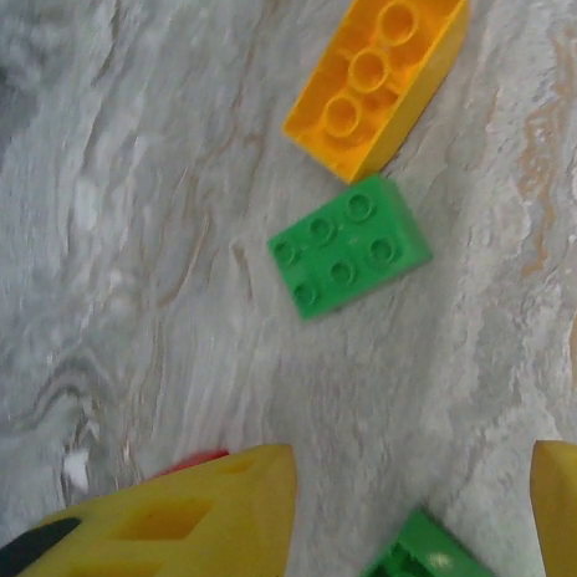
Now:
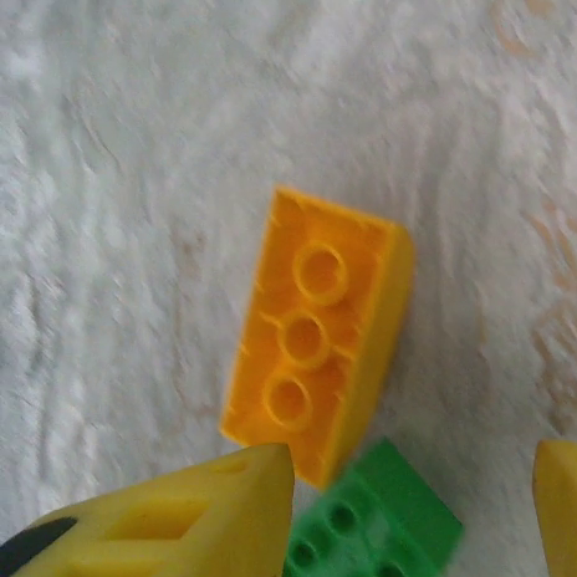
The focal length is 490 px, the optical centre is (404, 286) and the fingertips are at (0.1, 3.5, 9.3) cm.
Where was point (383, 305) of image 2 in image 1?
[434, 60]
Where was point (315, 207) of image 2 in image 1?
out of view
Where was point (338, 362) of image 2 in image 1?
[388, 97]
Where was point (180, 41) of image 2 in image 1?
out of view
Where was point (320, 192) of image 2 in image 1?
out of view
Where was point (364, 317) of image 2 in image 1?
[417, 66]
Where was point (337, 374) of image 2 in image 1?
[383, 106]
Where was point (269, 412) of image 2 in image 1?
[325, 123]
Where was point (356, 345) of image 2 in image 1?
[404, 86]
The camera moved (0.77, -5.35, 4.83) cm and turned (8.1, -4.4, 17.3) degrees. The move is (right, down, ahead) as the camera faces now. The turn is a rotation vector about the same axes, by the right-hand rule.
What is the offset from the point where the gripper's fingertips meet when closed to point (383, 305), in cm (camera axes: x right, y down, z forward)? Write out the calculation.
Match in image 1: (434, 60)
Lens distortion: small
With the camera's turn undone = (434, 60) rotated by (-8.1, 4.4, -17.3) degrees = (414, 134)
Shift in y = 134 − 305 = -171 px
Pixels from centre = 134 − 286 = -152 px
Depth = (focal length × move down − pixels from centre × move ahead) / shift = (490 × (-5.35) − (-152) × 4.83) / (-171) = (-2621.5 − (-734.16)) / (-171) = -1887.34 / (-171) = 11.0 cm
Right of the camera = (x − centre x) × depth / focal length = (383 − 404) × 11.0 / 490 = -0.5 cm
Down from the camera = (y − centre y) × depth / focal length = (305 − 286) × 11.0 / 490 = 0.4 cm
Offset = (right, down, depth) − fingertips = (-0.5, 0.4, 11.0) − (0.1, 3.5, 9.3) = (-0.6, -3.1, 1.7) cm
Is that point where the fingertips would close? no
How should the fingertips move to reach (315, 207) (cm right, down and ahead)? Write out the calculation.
Match in image 1: out of view, so can't triangulate
Depth ≈ 10.8 cm
Right of the camera = (x − centre x) × depth / focal length = (315 − 404) × 10.8 / 490 = -2.0 cm
Down from the camera = (y − centre y) × depth / focal length = (207 − 286) × 10.8 / 490 = -1.7 cm
Offset = (right, down, depth) − fingertips = (-2.0, -1.7, 10.8) − (0.1, 3.5, 9.3) = (-2.1, -5.2, 1.5) cm
Is that point where the fingertips would close? no
